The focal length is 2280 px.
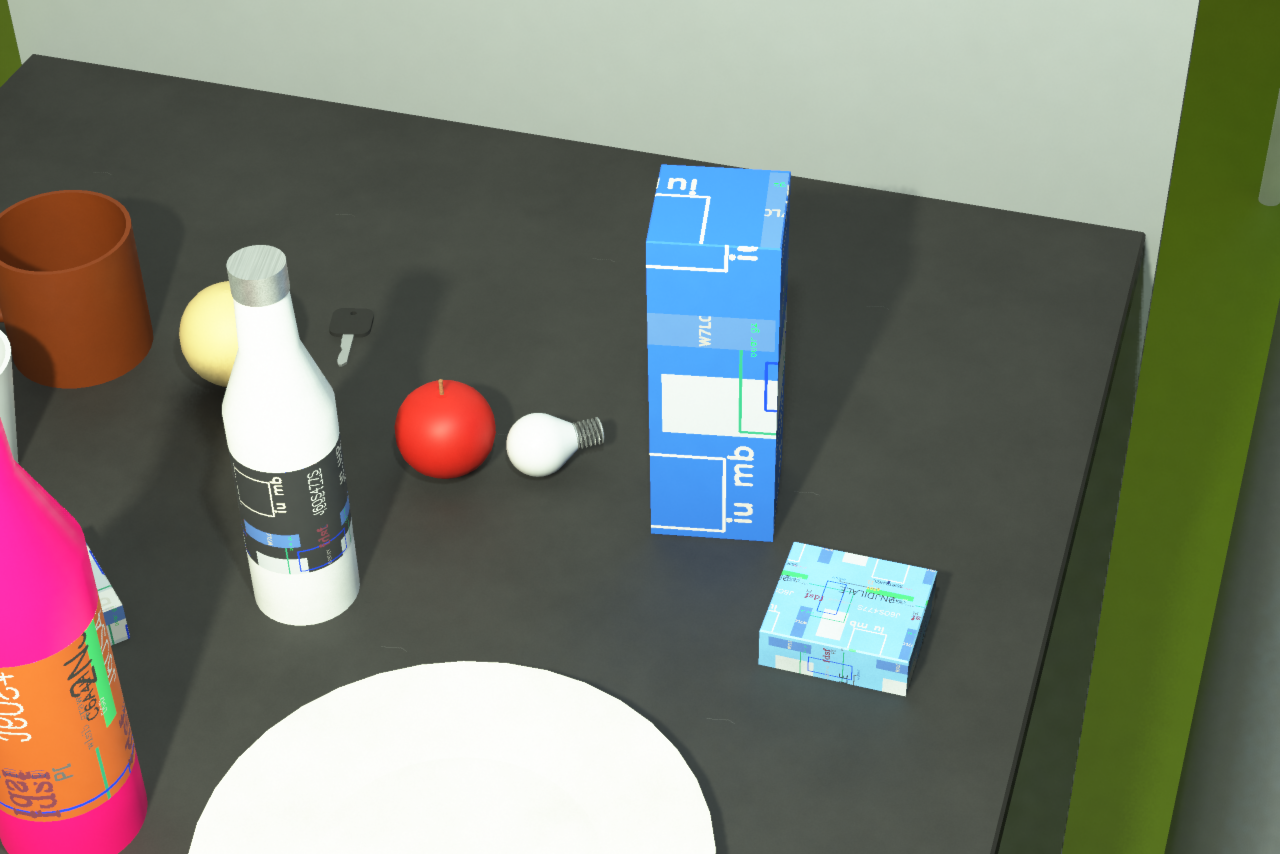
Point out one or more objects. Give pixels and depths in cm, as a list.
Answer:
- box (848, 618): 124.2 cm
- bulb (549, 442): 135.1 cm

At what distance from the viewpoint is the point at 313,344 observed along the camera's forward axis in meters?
1.476

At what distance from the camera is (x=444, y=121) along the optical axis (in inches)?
65.87

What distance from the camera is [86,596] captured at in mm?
1069

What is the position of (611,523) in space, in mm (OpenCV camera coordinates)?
(-17, 57, 1343)

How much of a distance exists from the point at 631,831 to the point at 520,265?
1.638 feet

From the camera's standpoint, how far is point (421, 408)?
52.92 inches

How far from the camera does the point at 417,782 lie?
3.903ft

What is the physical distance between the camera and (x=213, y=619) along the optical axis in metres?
1.288

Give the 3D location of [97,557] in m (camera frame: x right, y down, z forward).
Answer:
(-0.315, 0.076, 1.328)

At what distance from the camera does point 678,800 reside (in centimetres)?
116.2

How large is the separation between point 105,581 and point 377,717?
0.600 feet

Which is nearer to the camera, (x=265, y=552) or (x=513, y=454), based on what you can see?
(x=265, y=552)

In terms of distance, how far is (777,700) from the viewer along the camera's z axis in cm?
123.5

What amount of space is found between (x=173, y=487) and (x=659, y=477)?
0.300 m

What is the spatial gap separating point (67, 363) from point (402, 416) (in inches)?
9.30

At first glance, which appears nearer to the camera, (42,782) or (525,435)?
(42,782)

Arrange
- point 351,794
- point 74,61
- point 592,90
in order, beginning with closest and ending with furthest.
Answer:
point 351,794 → point 592,90 → point 74,61
